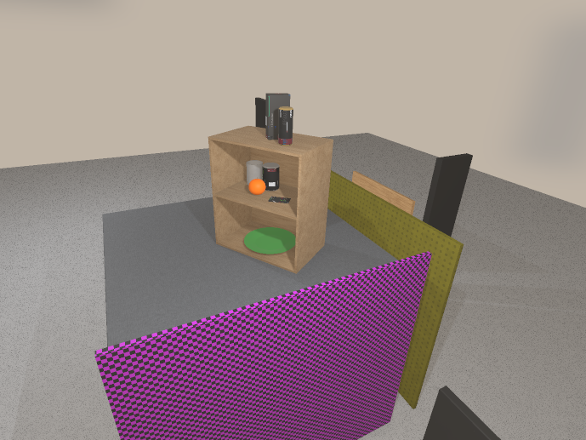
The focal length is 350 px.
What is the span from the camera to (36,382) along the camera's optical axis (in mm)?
1945

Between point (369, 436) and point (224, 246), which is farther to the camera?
point (369, 436)

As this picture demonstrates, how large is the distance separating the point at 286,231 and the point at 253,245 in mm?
193

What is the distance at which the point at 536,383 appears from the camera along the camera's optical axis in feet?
6.806

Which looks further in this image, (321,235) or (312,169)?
(321,235)

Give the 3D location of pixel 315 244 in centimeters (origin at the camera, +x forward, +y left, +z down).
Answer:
(151.1, -9.9, 10.7)

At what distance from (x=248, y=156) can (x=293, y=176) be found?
0.242m

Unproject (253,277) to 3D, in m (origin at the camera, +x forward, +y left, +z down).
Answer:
(1.370, 0.157, 0.228)

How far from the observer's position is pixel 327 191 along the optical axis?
4.809 feet

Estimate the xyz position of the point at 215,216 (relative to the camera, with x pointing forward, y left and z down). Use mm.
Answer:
(1517, 343, -16)

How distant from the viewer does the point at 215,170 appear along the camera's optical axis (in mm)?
1438

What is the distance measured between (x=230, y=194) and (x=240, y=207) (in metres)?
0.200

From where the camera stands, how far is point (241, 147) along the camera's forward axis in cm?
154.8

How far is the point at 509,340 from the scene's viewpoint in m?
2.367

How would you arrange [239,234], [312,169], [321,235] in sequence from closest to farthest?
[312,169] < [321,235] < [239,234]

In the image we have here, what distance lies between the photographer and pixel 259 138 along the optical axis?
1366mm

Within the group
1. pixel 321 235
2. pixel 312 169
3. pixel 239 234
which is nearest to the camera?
pixel 312 169

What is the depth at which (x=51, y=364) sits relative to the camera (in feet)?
6.737

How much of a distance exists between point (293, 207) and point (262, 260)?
0.275 m

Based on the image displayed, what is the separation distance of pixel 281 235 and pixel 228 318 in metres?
0.679

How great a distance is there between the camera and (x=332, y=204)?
2.248 m

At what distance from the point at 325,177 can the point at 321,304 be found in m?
0.515
